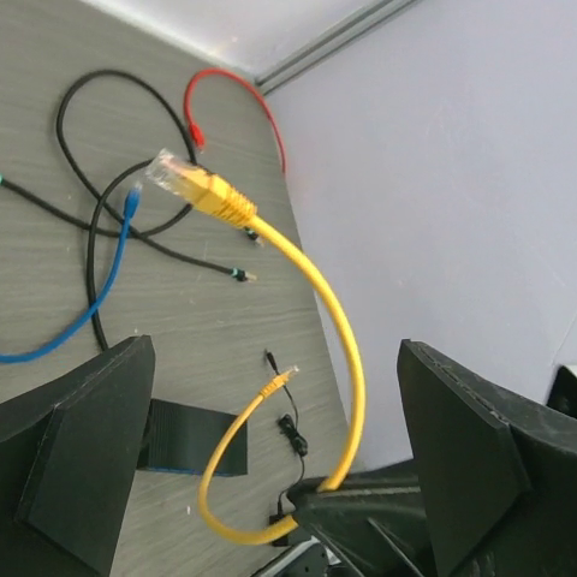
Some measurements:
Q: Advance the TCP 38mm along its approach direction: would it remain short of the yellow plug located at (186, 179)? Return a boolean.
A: true
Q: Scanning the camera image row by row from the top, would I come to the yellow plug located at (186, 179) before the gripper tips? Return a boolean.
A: True.
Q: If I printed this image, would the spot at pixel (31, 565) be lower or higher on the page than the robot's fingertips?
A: In the image, the spot at pixel (31, 565) appears lower than the robot's fingertips.
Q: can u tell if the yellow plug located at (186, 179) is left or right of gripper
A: It's left for the yellow plug located at (186, 179).
